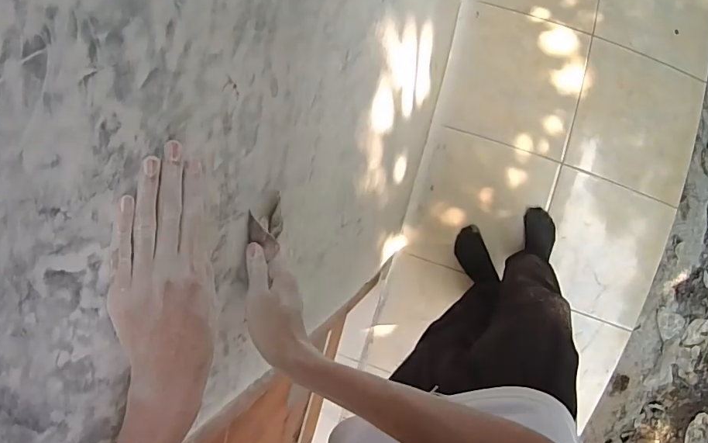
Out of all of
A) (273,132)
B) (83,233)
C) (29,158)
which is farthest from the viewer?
(273,132)

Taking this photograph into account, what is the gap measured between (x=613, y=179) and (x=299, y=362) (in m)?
1.20

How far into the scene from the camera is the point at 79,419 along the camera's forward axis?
29.6 cm

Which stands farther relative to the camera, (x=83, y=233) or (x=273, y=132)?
(x=273, y=132)

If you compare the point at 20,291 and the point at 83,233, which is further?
the point at 83,233

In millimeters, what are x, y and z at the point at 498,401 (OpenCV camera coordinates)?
(161, 194, 478)

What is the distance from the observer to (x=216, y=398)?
0.54 meters

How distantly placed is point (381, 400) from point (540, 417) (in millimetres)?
194

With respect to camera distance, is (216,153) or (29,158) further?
(216,153)

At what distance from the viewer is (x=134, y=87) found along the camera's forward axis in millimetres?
269

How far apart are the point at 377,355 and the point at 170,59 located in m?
1.38

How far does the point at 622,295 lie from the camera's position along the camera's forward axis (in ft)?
4.24

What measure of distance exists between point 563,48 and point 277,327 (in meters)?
1.25

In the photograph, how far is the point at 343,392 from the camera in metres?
0.41

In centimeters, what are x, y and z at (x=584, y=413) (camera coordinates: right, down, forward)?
(78.4, 62.6, 137.1)

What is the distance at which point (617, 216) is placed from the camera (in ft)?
4.17

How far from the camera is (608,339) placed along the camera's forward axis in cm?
130.3

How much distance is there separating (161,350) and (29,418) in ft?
0.35

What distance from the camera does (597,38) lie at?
124.0 cm

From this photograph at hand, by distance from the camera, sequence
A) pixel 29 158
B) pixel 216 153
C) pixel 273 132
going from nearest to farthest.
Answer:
pixel 29 158, pixel 216 153, pixel 273 132

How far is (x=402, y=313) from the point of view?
149.5 cm

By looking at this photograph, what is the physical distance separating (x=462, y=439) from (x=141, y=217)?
12.09 inches

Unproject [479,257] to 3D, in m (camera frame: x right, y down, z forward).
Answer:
(0.370, 0.104, 1.376)
